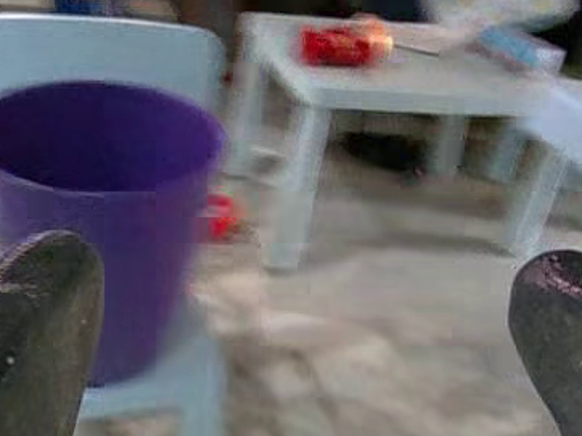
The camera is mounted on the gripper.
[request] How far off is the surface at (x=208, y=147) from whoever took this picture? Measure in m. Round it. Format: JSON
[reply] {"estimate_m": 0.82}
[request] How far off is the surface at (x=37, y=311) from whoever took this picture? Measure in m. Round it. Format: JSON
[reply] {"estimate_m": 0.07}
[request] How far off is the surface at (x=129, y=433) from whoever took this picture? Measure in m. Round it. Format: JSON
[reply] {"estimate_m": 1.10}
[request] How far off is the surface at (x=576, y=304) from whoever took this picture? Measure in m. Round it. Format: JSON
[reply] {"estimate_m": 0.09}
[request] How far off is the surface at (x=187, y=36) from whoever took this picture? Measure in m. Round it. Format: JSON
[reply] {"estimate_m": 0.94}
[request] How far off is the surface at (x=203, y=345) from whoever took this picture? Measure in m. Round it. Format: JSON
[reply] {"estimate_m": 0.91}
